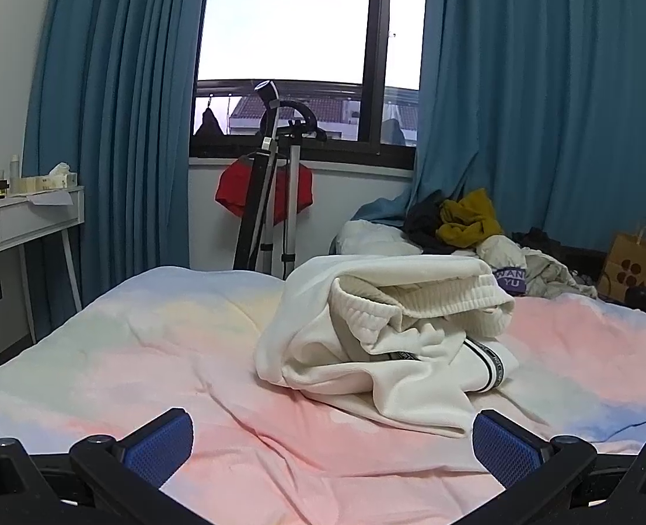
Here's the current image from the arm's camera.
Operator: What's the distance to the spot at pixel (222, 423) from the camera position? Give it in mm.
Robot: ~402 mm
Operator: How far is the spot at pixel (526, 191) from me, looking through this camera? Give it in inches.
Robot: ~69.8 in
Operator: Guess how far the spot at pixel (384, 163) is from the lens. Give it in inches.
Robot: ~74.7 in
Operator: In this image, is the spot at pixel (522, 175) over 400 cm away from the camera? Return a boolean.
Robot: false
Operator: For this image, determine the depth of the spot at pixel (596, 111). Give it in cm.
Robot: ~167.5 cm
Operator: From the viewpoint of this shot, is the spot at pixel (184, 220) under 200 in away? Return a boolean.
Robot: true
